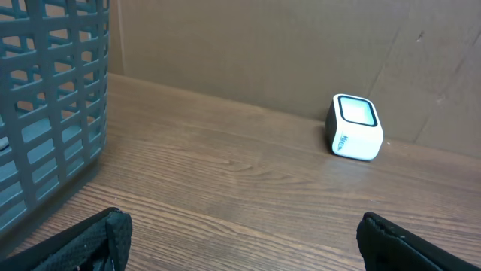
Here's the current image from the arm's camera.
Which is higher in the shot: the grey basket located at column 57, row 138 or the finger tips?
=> the grey basket located at column 57, row 138
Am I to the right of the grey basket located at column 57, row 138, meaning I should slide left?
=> yep
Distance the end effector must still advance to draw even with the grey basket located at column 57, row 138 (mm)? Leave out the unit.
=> 133
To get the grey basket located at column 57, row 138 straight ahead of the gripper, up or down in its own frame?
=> down
